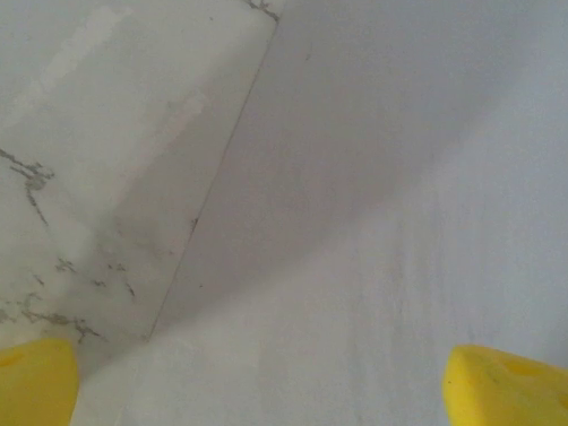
Prompt: Find the depth of the point at (393, 53). Measure in cm. Reply in plain English.
Response: About 13.3 cm from the camera.

Prompt: Guess how far the point at (363, 174) is from the lens. Measure in cm. Reply in plain English.
Response: Depth: 12.8 cm.

Prompt: Depth of the marble table seen at (32, 128) from the viewer (cm)? Reply in plain English.
Response: About 8.6 cm from the camera.

Prompt: quick q: the point at (424, 259) under 30 cm from the cam?
Response: Yes.

Prompt: depth of the point at (407, 202)
Measure in cm. Reply in plain English.
Response: It's 13.7 cm away.

Prompt: Report the depth value at the point at (203, 418). Measure in cm. Reply in plain English.
Response: About 10.6 cm.

Prompt: How far is the point at (203, 418) from the point at (363, 174) (cm)? Reply in plain English.
Response: Close to 7.8 cm.

Prompt: What's the as-the-crow-flies distance from the marble table seen at (32, 128) to the point at (407, 202) (cm)? Reply in plain English.
Response: Around 10.2 cm.

